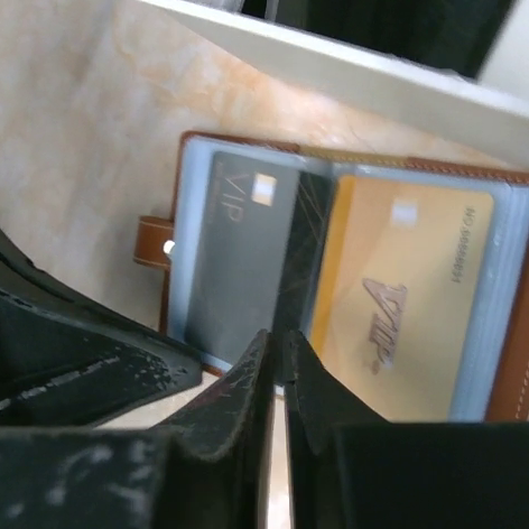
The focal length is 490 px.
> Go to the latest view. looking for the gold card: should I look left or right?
right
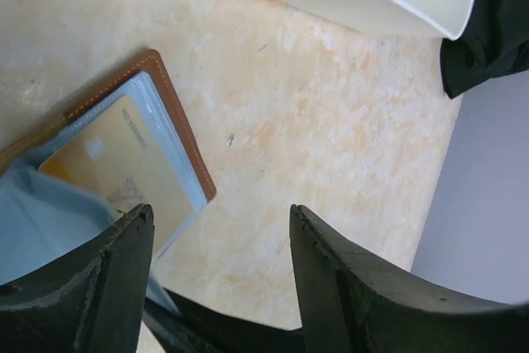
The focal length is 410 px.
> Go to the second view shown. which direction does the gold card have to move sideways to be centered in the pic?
right
